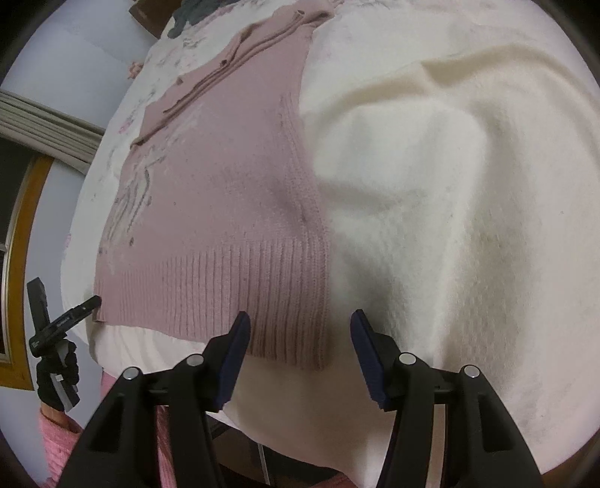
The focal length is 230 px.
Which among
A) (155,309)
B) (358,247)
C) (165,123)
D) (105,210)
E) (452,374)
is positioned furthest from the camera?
(105,210)

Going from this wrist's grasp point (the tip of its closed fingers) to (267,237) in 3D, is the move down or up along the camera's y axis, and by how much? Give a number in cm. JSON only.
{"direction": "up", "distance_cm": 4.8}

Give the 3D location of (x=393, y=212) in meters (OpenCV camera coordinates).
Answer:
(0.046, -0.022, 0.107)

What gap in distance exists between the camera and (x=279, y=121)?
148mm

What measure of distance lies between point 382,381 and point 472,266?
0.067 metres

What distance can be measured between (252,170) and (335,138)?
62mm

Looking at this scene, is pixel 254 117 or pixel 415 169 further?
pixel 254 117

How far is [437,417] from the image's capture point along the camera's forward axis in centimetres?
8.3

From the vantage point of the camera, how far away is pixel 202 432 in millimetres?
43

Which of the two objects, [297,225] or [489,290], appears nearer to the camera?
[489,290]

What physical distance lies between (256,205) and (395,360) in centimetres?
12.3

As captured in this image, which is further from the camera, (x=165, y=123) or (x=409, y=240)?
(x=165, y=123)

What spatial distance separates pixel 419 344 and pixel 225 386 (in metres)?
0.088

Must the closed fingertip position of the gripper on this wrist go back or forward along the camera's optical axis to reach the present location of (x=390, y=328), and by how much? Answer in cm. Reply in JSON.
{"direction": "back", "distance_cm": 2.6}

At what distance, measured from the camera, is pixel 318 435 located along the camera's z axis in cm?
11.6

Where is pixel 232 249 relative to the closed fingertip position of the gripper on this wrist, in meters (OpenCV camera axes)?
(-0.048, -0.041, 0.026)

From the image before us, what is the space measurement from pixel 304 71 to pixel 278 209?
126mm

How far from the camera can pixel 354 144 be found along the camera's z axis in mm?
120

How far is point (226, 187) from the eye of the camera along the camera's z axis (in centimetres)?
16.4

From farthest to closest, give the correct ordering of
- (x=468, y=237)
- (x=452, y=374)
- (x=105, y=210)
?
(x=105, y=210) → (x=468, y=237) → (x=452, y=374)

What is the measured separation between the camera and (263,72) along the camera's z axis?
181 millimetres

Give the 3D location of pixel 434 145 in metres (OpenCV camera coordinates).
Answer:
(0.074, -0.061, 0.101)

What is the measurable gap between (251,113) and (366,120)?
4.13 inches

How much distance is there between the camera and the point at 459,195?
9.2cm

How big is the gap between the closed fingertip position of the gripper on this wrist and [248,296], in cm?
4.0

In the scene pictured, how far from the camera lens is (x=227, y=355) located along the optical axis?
82 millimetres

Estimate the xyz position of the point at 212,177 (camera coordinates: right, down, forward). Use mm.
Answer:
(-73, -65, 174)
